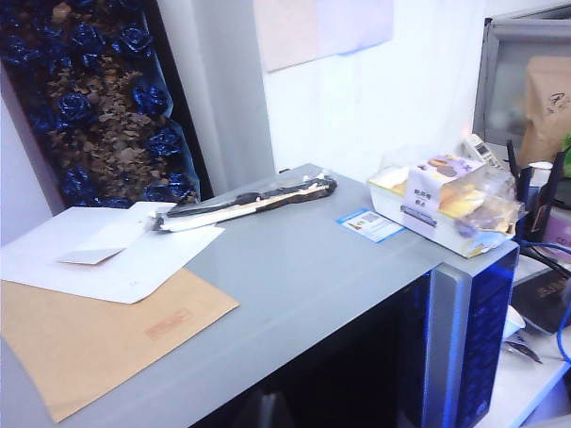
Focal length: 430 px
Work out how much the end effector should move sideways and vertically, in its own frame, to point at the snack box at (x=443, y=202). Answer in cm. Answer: 12.8 right / 8.9 down
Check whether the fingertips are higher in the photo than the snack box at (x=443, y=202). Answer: no
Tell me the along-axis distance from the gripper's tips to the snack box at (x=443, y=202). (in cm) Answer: 28.7
